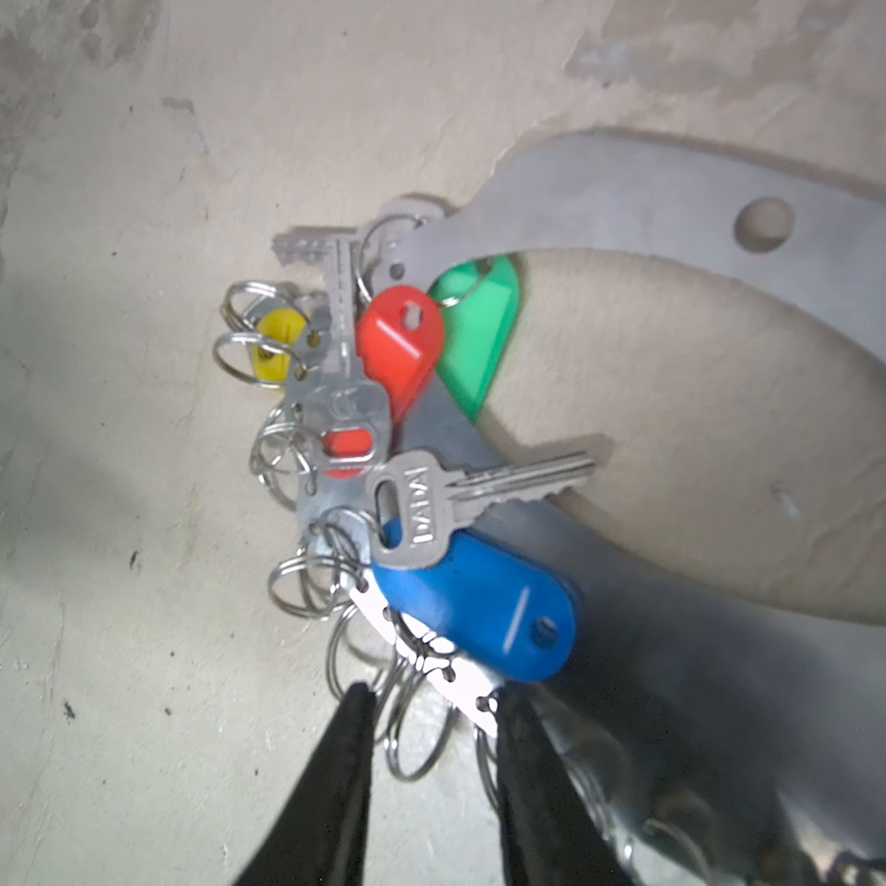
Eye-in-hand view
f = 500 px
The TCP reaches the green-tagged key at (478, 290) after a tool-frame translation of 1.2 cm to the right, 6.3 cm up and 5.7 cm forward.
The in-plane displacement between the gripper axis and the yellow tag at (281, 324) amounts to 4.1 cm to the left and 5.0 cm up.
The forward distance from the fingertips along the gripper's pointing direction to the yellow tag at (281, 324) is 7.9 cm.
